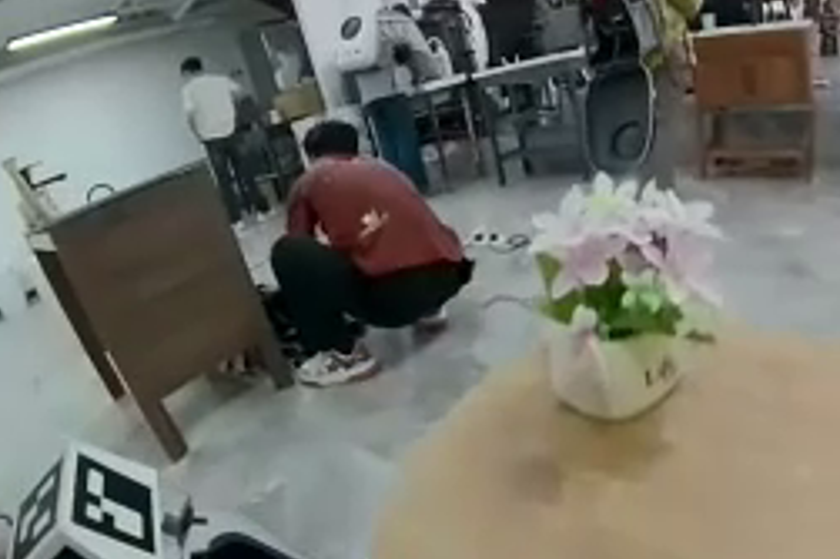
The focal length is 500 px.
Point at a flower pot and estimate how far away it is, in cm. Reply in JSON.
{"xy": [607, 379], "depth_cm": 41.5}
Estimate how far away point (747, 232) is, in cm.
176.8
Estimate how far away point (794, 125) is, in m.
2.112
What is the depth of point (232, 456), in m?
1.427
